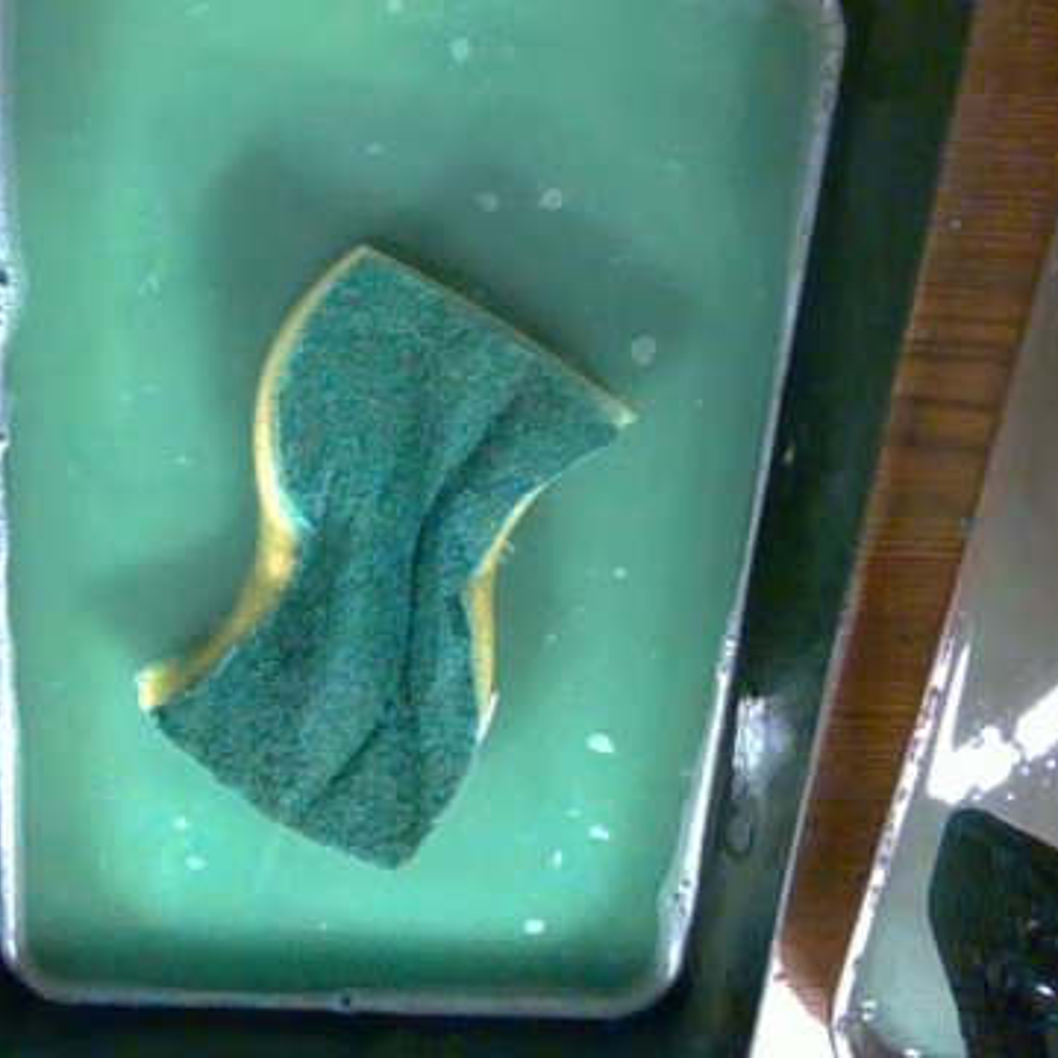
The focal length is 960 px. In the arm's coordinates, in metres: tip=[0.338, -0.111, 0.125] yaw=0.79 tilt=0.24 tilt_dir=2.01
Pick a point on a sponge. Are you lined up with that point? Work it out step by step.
Sponge: at (365, 559)
Going straight down, the gripper lands at: (426, 569)
Offset right in the image ~ -0.013 m
Offset up in the image ~ 0.002 m
Image right, in the arm's axes = (cos(yaw), sin(yaw)) = (cos(0.79), sin(0.79)) = (0.704, 0.710)
Image up, in the arm's axes = (-sin(yaw), cos(yaw)) = (-0.710, 0.704)
Move = offset right * image right + offset up * image up = -0.013 * (0.704, 0.710) + 0.002 * (-0.710, 0.704) = (-0.011, -0.008) m
Target = tip + move = (0.338, -0.111) + (-0.011, -0.008) = (0.327, -0.119) m
Distance to move = sqrt((-0.011)**2 + (-0.008)**2) = 0.014 m
Lined up (within 0.02 m)? 0.014 < 0.02, so yes
